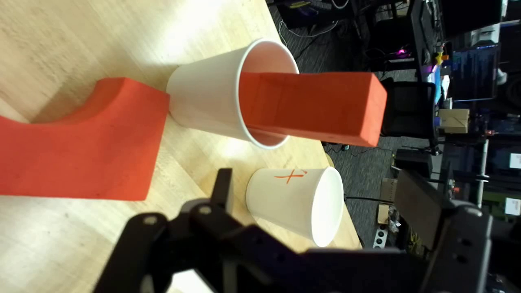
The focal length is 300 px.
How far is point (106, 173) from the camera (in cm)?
17.9
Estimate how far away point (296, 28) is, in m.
2.52
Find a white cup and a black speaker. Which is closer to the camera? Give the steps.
White cup: at (294, 196), depth ≈ 30.0 cm
Black speaker: at (413, 160), depth ≈ 466.8 cm
Depths: 30.0 < 466.8
Closer to the camera: white cup
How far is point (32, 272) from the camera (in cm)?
18.5
